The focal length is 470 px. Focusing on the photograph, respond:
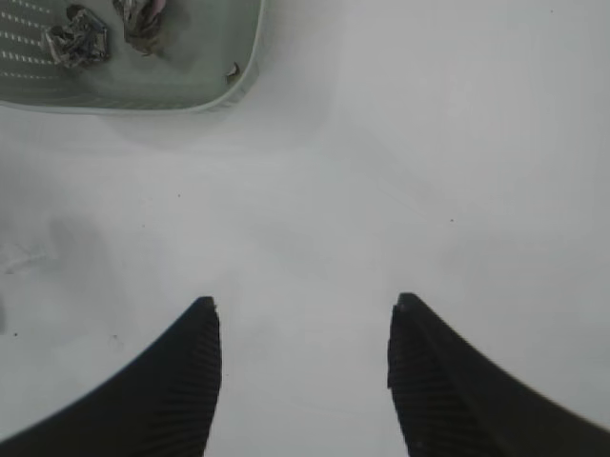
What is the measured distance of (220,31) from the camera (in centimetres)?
30.2

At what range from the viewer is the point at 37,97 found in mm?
252

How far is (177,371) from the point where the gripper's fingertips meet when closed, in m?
0.044

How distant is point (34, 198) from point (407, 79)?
0.258 m

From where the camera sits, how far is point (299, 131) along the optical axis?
30.9cm

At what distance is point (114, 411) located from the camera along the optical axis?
0.070 m

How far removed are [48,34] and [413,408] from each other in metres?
0.276

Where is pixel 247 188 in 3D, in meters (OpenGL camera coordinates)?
(-0.040, 0.015, -0.313)

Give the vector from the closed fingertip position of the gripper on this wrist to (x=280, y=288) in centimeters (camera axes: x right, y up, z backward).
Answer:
(-1.7, -2.7, -19.8)

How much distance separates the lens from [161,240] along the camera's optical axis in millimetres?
316

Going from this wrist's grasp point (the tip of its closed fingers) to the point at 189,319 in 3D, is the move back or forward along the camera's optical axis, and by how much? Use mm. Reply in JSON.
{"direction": "back", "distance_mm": 19}

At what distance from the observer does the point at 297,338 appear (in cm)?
32.2

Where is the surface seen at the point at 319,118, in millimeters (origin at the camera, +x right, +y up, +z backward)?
(8, 61, -308)

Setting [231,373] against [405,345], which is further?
[231,373]

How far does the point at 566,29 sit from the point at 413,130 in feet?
0.376

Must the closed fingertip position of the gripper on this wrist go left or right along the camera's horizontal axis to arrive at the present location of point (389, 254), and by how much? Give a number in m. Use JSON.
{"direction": "right", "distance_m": 0.057}

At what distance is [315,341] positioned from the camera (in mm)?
322

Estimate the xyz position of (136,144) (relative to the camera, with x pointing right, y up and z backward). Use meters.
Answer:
(-0.112, 0.044, -0.310)

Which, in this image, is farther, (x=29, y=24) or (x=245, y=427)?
(x=245, y=427)

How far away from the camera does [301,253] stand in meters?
0.317

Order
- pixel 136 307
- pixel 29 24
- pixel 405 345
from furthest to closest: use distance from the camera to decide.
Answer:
pixel 136 307 > pixel 29 24 > pixel 405 345

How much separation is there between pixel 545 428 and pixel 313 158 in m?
0.256

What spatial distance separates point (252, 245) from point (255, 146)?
0.219 feet

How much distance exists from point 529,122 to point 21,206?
1.115 ft

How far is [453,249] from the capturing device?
31.7 cm

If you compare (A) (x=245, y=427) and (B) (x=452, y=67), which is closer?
(B) (x=452, y=67)

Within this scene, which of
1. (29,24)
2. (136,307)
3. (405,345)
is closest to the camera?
(405,345)
